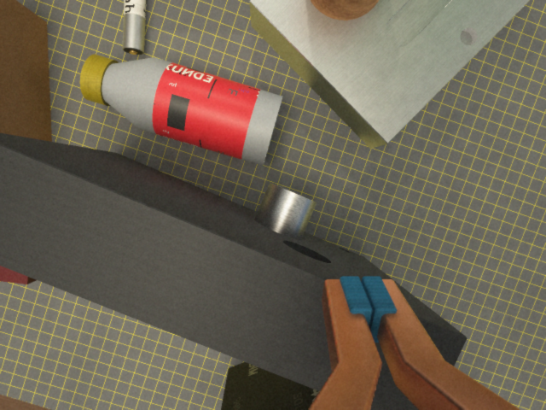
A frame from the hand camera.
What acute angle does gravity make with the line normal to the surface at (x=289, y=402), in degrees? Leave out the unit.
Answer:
90
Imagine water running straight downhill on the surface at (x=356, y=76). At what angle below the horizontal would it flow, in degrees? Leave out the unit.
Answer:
0
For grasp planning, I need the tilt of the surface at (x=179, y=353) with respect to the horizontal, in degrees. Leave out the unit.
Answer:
0
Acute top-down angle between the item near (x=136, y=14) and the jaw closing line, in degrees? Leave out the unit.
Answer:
87
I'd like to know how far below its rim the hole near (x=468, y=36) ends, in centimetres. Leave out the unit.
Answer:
0.6
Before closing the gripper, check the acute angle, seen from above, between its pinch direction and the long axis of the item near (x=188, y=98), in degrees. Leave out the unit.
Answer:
15
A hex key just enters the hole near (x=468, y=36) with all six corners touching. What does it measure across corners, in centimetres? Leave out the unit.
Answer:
1.1
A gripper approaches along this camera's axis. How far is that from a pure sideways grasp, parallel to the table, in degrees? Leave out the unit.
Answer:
85
